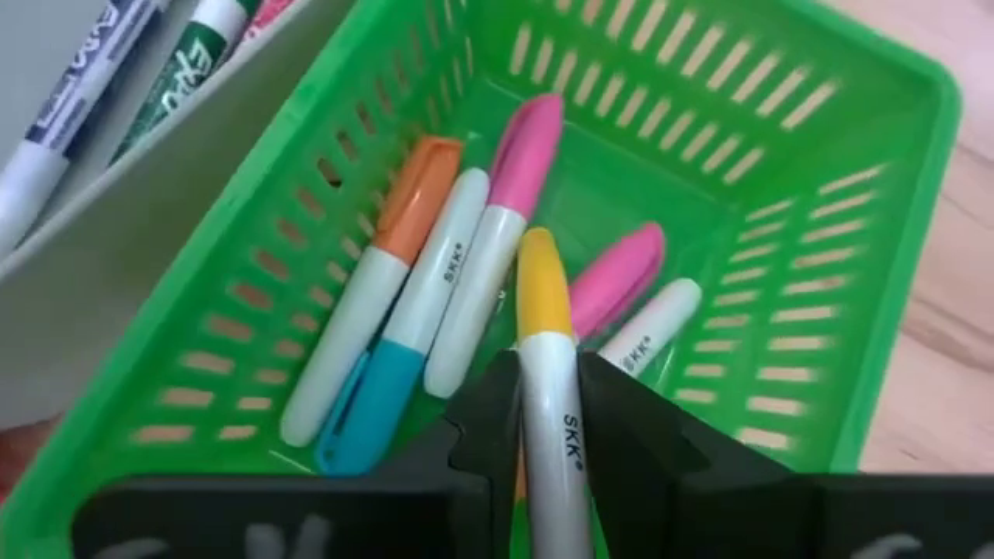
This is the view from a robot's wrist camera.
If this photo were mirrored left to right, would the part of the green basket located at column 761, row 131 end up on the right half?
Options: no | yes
no

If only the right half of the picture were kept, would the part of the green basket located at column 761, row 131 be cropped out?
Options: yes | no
no

